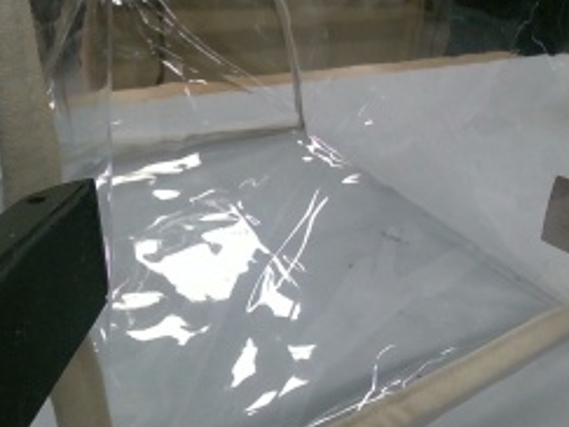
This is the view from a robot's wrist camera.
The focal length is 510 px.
- At what distance from the camera does the bag at (289,261) appear (millimeters)? Just the number.
= 249
- Which sits closer to the camera, the surface at (492,240) or the surface at (190,327), in this frame?
= surface at (190,327)
- Say the depth of the surface at (542,104). Report lengths in millimeters. Just the number.
= 220
